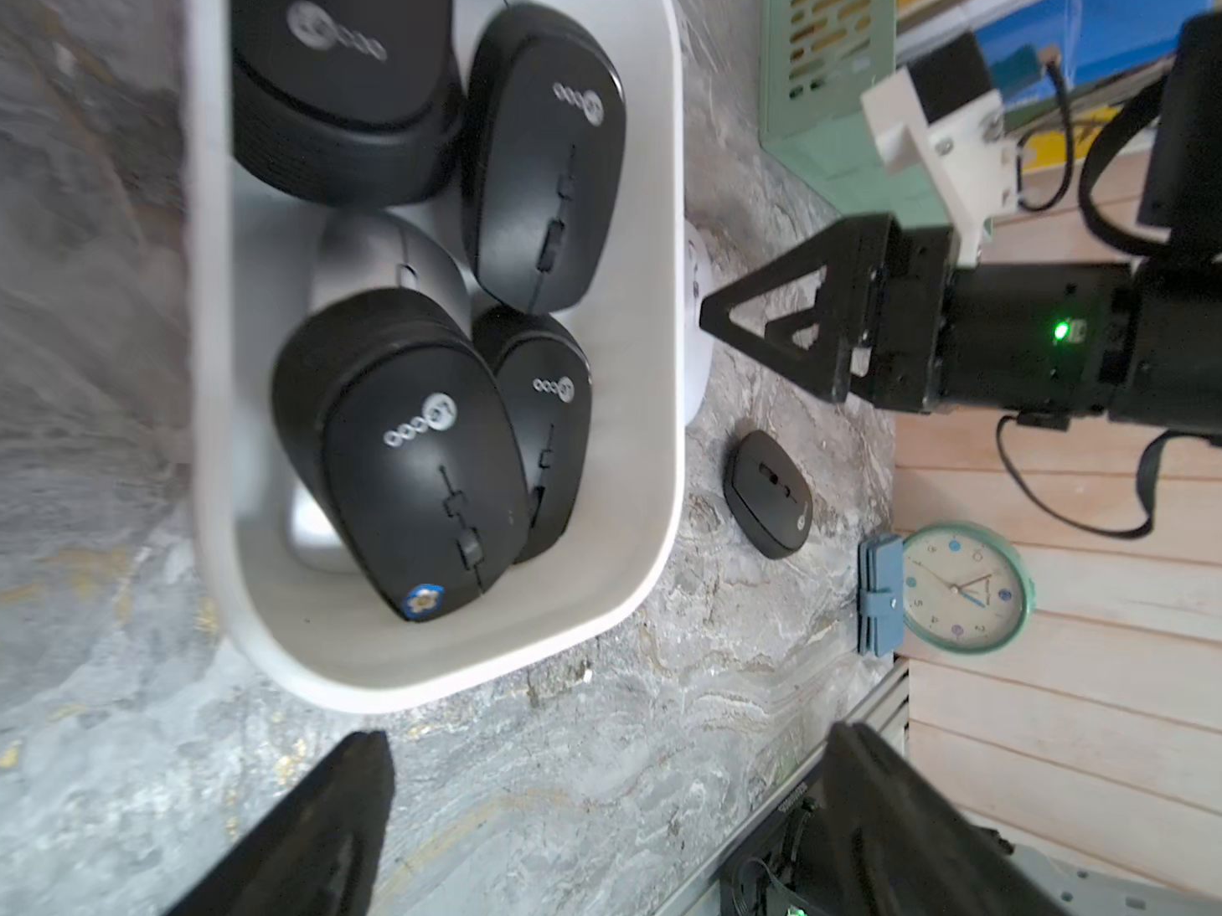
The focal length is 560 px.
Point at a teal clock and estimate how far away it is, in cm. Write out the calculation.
Location: (970, 589)
Opposite edges: (967, 523), (970, 653)
Apparent size = √((970 − 967)² + (653 − 523)²) = 130 px
Physical size ≈ 12.2 cm
Depth = focal length × physical size ÷ apparent size = 560 × 12.2 ÷ 130 = 52.6 cm
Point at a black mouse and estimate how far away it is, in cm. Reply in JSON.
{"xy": [764, 487], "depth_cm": 35.9}
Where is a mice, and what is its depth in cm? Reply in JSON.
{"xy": [546, 110], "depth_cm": 18.1}
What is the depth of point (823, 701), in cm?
48.5
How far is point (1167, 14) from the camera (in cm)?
32.6
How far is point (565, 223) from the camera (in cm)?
19.9
